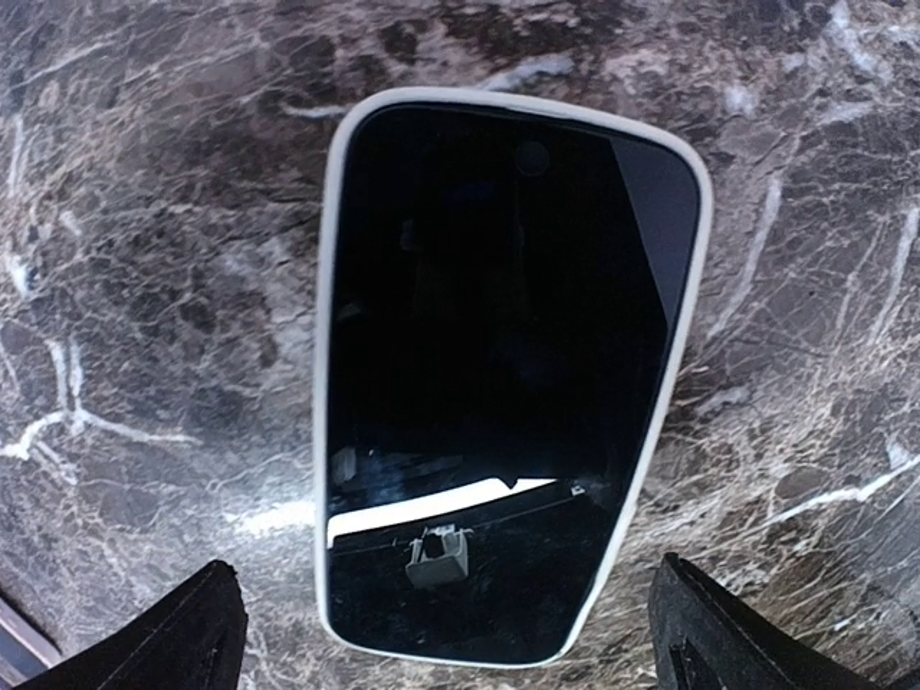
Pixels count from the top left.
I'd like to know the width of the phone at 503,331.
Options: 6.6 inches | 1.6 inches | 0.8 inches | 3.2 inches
3.2 inches
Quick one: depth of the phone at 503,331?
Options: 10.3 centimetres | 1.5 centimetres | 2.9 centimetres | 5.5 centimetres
10.3 centimetres
